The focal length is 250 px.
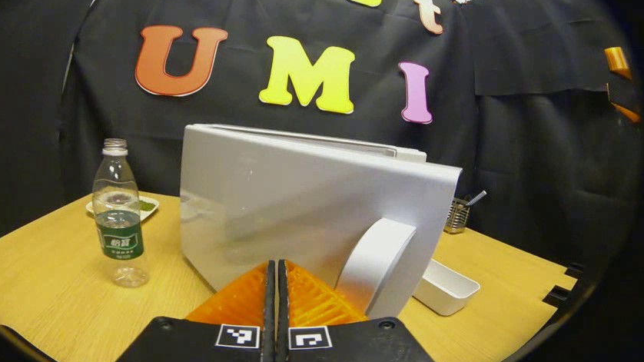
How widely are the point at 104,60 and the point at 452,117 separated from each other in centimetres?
140.4

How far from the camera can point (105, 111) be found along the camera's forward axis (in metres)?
0.537

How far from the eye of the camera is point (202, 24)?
0.588 metres

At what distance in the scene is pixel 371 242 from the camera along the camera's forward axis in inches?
4.86

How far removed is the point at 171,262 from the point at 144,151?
1.689ft

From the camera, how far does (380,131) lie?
855mm

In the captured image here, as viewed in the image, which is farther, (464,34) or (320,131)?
(464,34)

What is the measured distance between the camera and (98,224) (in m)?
0.188

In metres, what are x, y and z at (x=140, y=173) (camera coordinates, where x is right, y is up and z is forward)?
(-0.574, 0.012, 0.627)

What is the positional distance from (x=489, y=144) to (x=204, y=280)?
1.211 m

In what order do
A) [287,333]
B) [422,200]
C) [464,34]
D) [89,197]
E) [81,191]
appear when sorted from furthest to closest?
1. [464,34]
2. [81,191]
3. [89,197]
4. [422,200]
5. [287,333]

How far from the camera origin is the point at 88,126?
52.2 cm

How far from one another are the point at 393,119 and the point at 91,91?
1105mm

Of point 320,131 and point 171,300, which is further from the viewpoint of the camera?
point 320,131

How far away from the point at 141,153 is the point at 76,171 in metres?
0.309

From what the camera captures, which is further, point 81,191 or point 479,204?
point 479,204

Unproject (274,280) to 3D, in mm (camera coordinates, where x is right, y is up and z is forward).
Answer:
(-24, -63, 124)

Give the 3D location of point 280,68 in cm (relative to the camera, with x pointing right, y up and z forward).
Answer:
(-12.8, 41.5, 71.6)

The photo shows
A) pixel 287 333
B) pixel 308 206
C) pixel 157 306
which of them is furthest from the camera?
pixel 157 306

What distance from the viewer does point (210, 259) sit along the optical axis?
0.256m

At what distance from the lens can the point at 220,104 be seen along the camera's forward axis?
0.675 m

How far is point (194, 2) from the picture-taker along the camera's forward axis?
1.795 feet

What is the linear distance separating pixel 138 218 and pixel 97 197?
5.8 centimetres
